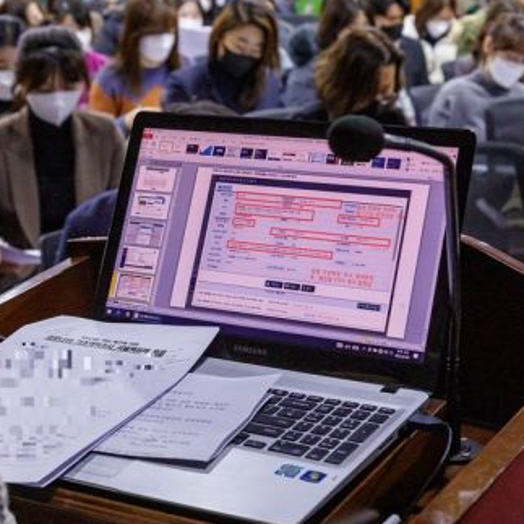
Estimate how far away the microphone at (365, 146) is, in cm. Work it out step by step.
Edge pixels: (347, 114), (474, 453)
Physical span across the line of sight ≈ 39.9 cm
Span in the image = sqrt((474 - 347)^2 + (453 - 114)^2) = 362 px
Focal length ≈ 1310 px
Depth = focal length * physical span / span in the image = 1310 * 39.9 / 362 = 144.4 cm
